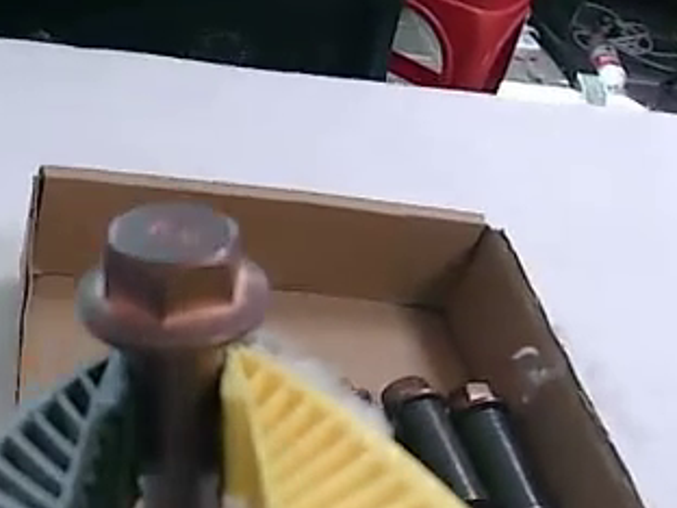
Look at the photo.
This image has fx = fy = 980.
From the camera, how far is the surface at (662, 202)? 48.4 cm.
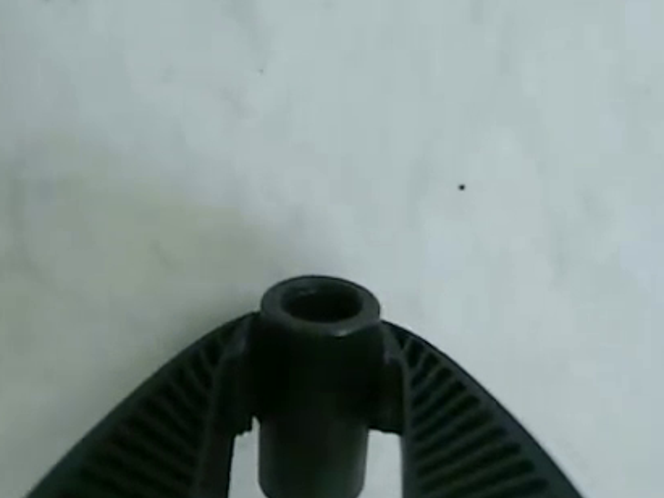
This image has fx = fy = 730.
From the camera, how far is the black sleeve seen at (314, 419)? 11.8 cm.
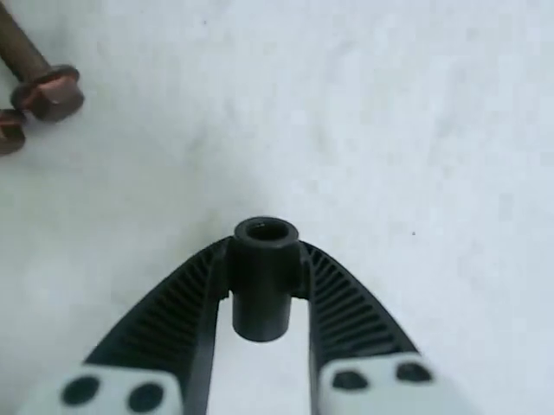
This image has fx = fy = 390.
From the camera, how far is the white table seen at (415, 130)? 15.7 cm.
